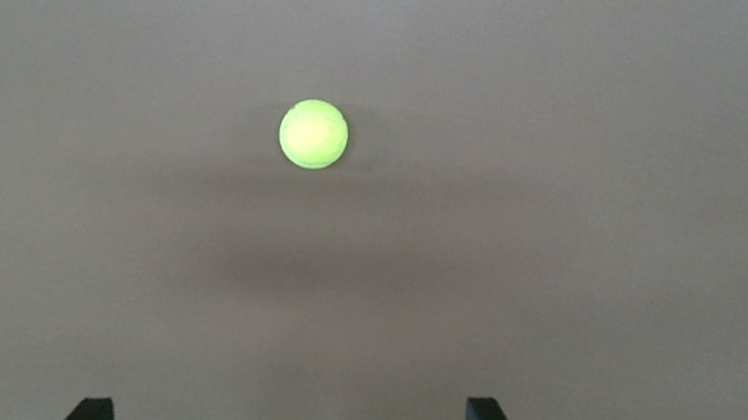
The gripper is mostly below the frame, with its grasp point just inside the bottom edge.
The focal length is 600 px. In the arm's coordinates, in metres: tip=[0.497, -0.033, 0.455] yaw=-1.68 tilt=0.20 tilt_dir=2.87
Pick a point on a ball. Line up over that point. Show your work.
Ball: at (314, 136)
Going straight down, the gripper lands at: (332, 125)
Offset right in the image ≈ -0.016 m
Offset up in the image ≈ -0.010 m
Image right, in the arm's axes = (cos(yaw), sin(yaw)) = (cos(-1.68), sin(-1.68)) = (-0.109, -0.994)
Image up, in the arm's axes = (-sin(yaw), cos(yaw)) = (0.994, -0.109)
Move = offset right × image right + offset up × image up = -0.016 × (-0.109, -0.994) + (-0.010) × (0.994, -0.109) = (-0.008, 0.017) m
Target = tip + move = (0.497, -0.033) + (-0.008, 0.017) = (0.489, -0.016) m
Distance to move = √((-0.008)² + 0.017²) = 0.019 m
Already lined up (within 0.02 m)? 0.019 < 0.02, so yes
